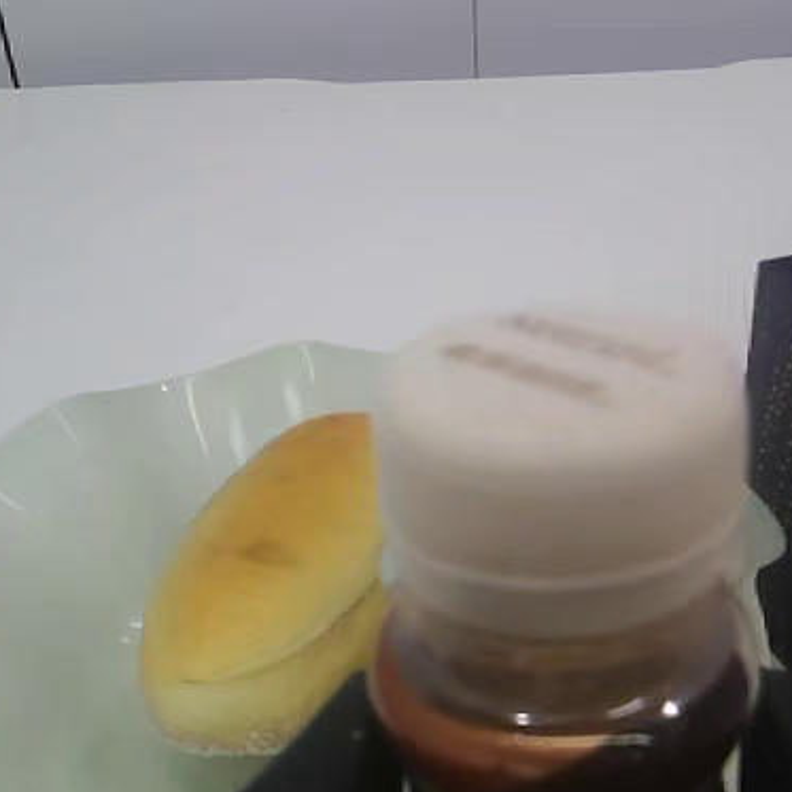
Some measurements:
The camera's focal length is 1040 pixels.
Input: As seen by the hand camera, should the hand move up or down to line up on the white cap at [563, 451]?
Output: Up
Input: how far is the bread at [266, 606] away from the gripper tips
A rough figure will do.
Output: 12 centimeters
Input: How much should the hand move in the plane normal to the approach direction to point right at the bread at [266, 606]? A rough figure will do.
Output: Left: 6 centimeters and down: 3 centimeters
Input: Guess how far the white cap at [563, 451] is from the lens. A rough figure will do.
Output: 8 centimeters
